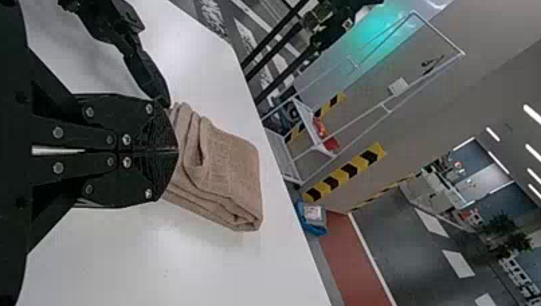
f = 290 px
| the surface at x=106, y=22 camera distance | 41.0 cm |
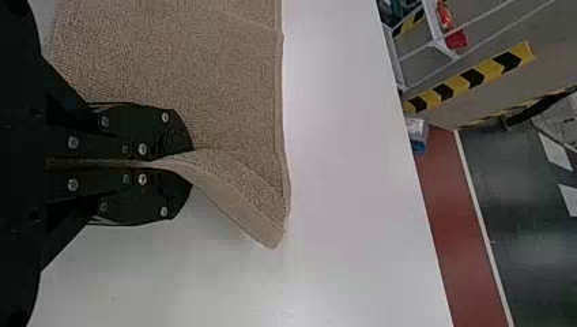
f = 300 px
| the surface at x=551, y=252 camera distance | 361.6 cm |
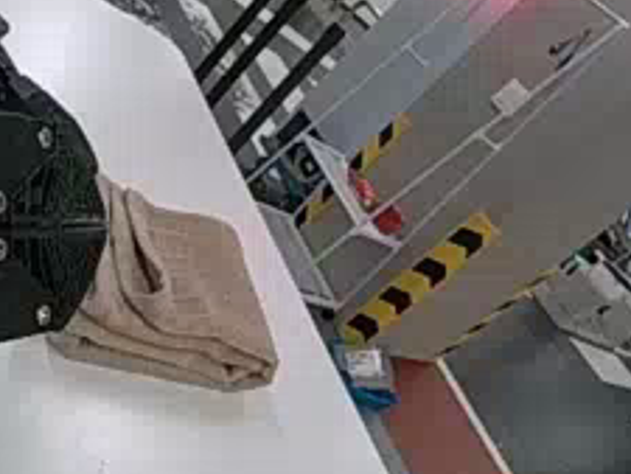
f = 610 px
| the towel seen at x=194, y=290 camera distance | 51.4 cm |
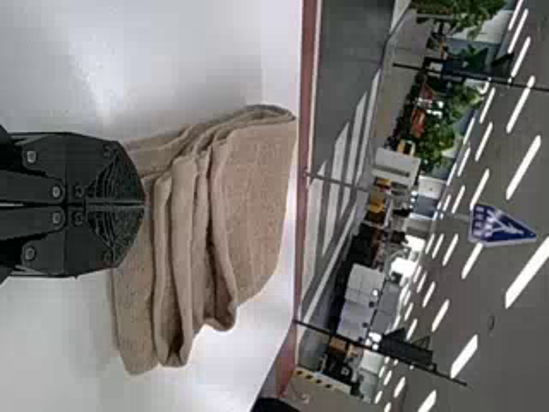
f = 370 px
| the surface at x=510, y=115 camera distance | 834.7 cm |
